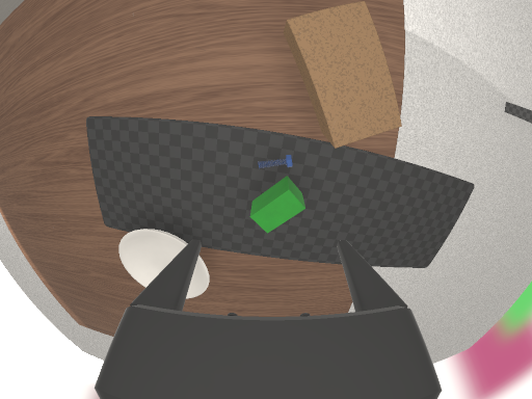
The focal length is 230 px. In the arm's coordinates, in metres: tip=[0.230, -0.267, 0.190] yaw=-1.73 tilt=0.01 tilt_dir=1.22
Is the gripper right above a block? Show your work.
Block: at (277, 205)
Spot straight below the gripper: (270, 165)
Error right in the image: about 0.009 m
Error up in the image: about -0.040 m
Image right, in the arm's axes = (cos(yaw), sin(yaw)) = (cos(-1.73), sin(-1.73)) = (-0.159, -0.987)
Image up, in the arm's axes = (-sin(yaw), cos(yaw)) = (0.987, -0.159)
Move = error right * image right + error up * image up = 0.009 * (-0.159, -0.987) + (-0.040) * (0.987, -0.159) = (-0.041, -0.003) m
Target = tip + move = (0.230, -0.267) + (-0.041, -0.003) = (0.189, -0.270) m
Distance to move = sqrt((-0.041)^2 + (-0.003)^2) = 0.041 m
Lined up (within 0.02 m)? 0.041 >= 0.02, so no
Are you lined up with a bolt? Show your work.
Bolt: at (276, 162)
Spot straight below the gripper: (270, 165)
Error right in the image: about 0.008 m
Error up in the image: about 0.005 m
Image right, in the arm's axes = (cos(yaw), sin(yaw)) = (cos(-1.73), sin(-1.73)) = (-0.159, -0.987)
Image up, in the arm's axes = (-sin(yaw), cos(yaw)) = (0.987, -0.159)
Move = error right * image right + error up * image up = 0.008 * (-0.159, -0.987) + 0.005 * (0.987, -0.159) = (0.004, -0.009) m
Target = tip + move = (0.230, -0.267) + (0.004, -0.009) = (0.234, -0.276) m
Distance to move = sqrt(0.004^2 + (-0.009)^2) = 0.010 m
Lined up (within 0.02 m)? 0.010 < 0.02, so yes
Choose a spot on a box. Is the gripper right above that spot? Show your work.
Box: at (344, 72)
Spot straight below the gripper: (270, 165)
Error right in the image: about 0.070 m
Error up in the image: about 0.124 m
Image right, in the arm's axes = (cos(yaw), sin(yaw)) = (cos(-1.73), sin(-1.73)) = (-0.159, -0.987)
Image up, in the arm's axes = (-sin(yaw), cos(yaw)) = (0.987, -0.159)
Move = error right * image right + error up * image up = 0.070 * (-0.159, -0.987) + 0.124 * (0.987, -0.159) = (0.111, -0.089) m
Target = tip + move = (0.230, -0.267) + (0.111, -0.089) = (0.341, -0.356) m
Distance to move = sqrt(0.111^2 + (-0.089)^2) = 0.142 m
Lined up (within 0.02 m)? 0.142 >= 0.02, so no
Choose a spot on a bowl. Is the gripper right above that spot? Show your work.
Bowl: at (155, 256)
Spot straight below the gripper: (270, 165)
Error right in the image: about -0.224 m
Error up in the image: about -0.185 m
Image right, in the arm's axes = (cos(yaw), sin(yaw)) = (cos(-1.73), sin(-1.73)) = (-0.159, -0.987)
Image up, in the arm's axes = (-sin(yaw), cos(yaw)) = (0.987, -0.159)
Move = error right * image right + error up * image up = -0.224 * (-0.159, -0.987) + (-0.185) * (0.987, -0.159) = (-0.147, 0.251) m
Target = tip + move = (0.230, -0.267) + (-0.147, 0.251) = (0.083, -0.016) m
Distance to move = sqrt((-0.147)^2 + 0.251^2) = 0.291 m
Lined up (within 0.02 m)? 0.291 >= 0.02, so no
